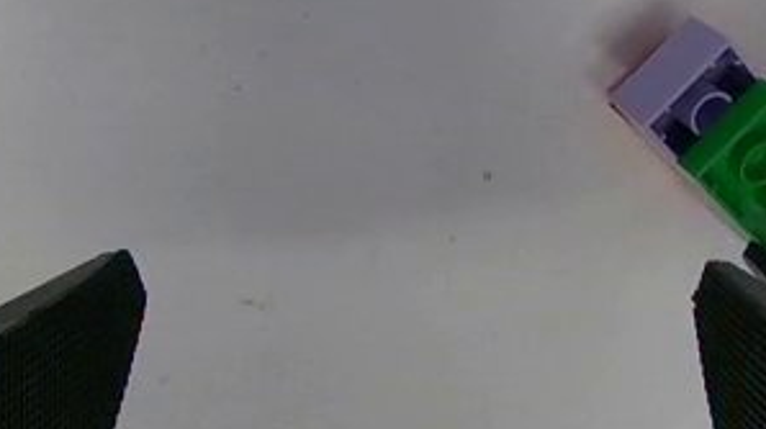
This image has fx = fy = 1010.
Which of the purple lego at (x=682, y=88) or the green brick at (x=762, y=165) sits with a smaller gap to the image's upper border?
Answer:
the purple lego
After turning the picture upside down, would the purple lego at (x=682, y=88) end up nearer the bottom edge than the green brick at (x=762, y=165)?
Answer:
yes
